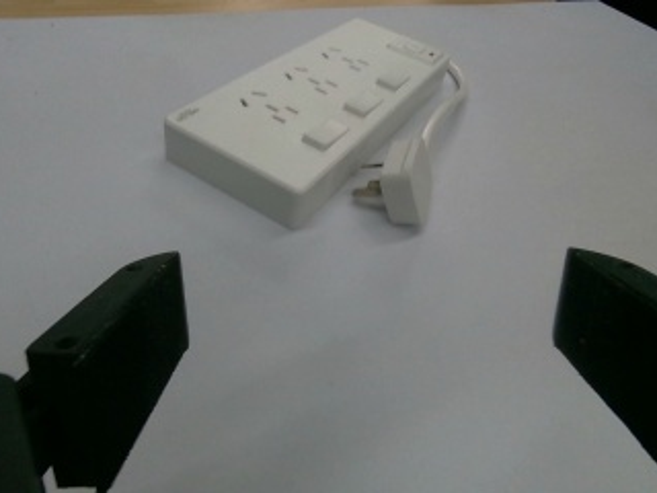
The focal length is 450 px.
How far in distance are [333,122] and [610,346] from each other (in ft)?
0.631

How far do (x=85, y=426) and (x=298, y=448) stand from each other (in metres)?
0.101

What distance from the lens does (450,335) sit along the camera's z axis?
0.194 metres

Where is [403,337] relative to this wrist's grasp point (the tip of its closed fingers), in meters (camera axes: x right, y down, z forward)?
(0.024, 0.031, 0.076)

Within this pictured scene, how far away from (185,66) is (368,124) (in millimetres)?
146

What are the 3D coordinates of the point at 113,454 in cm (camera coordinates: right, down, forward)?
(-3.5, 3.4, 7.1)

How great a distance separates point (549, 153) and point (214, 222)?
24.0cm

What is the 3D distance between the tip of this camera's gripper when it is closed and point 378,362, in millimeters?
78

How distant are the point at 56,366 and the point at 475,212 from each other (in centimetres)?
23.3

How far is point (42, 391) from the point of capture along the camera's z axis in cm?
6.2

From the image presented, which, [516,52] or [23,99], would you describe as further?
[516,52]

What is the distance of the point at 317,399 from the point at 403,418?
33 mm

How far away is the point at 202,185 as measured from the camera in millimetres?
232

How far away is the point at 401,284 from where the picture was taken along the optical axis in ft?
0.688

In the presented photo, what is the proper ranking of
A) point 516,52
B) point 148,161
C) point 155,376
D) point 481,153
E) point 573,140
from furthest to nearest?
point 516,52 → point 573,140 → point 481,153 → point 148,161 → point 155,376

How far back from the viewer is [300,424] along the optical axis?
6.19 inches

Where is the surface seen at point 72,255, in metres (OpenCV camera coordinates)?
(-0.110, 0.004, 0.189)

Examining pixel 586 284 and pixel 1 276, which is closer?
pixel 586 284

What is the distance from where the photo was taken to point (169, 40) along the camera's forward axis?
33.4cm

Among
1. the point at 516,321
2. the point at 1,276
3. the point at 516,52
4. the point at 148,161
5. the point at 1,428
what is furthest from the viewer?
the point at 516,52

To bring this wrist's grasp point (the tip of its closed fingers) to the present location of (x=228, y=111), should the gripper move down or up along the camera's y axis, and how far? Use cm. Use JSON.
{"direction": "up", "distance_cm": 8.0}

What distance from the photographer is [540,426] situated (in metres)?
0.172

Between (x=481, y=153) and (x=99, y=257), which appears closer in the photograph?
(x=99, y=257)

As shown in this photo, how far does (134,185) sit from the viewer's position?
0.734 feet

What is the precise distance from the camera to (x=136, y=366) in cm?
7.7

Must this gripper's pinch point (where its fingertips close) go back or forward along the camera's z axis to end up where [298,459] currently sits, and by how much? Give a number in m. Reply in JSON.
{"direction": "forward", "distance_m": 0.036}

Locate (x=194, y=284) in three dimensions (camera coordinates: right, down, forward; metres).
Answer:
(-0.057, 0.016, 0.189)
